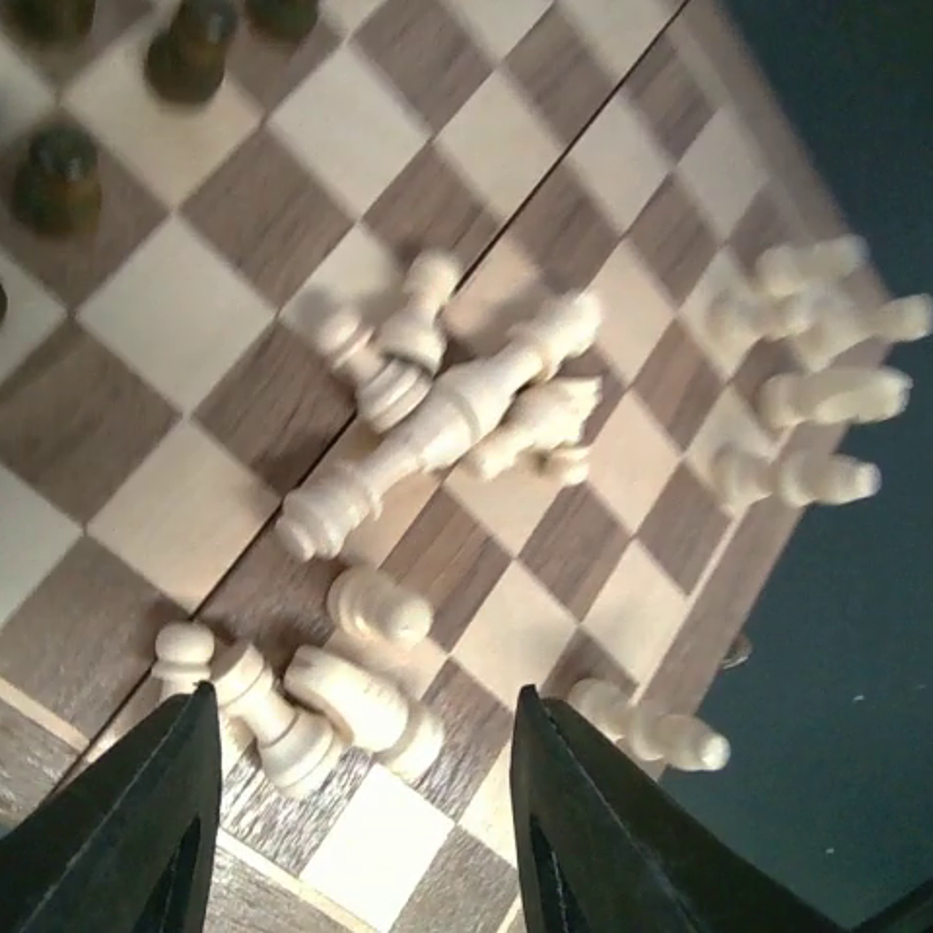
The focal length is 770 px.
Q: Do you know how wide the pale pawn at (x=842, y=393) is? Measure in centimeters.
A: 1.6 centimeters
Q: What's the z-distance of the pale pawn at (x=842, y=393) from the camera? Measure in centimeters.
A: 21.9 centimeters
